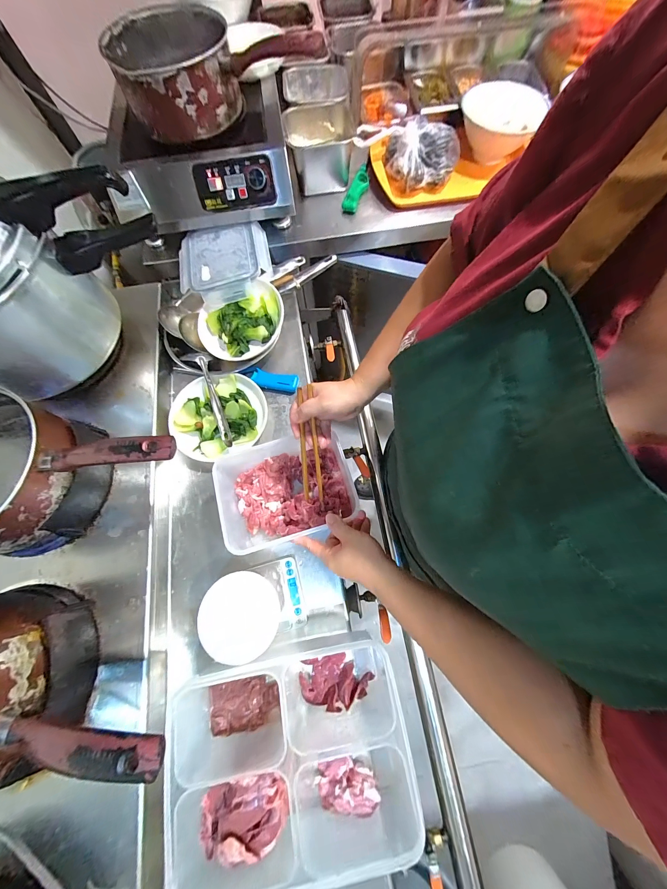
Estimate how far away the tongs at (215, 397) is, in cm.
56.9
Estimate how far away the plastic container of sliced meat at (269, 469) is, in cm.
48.5
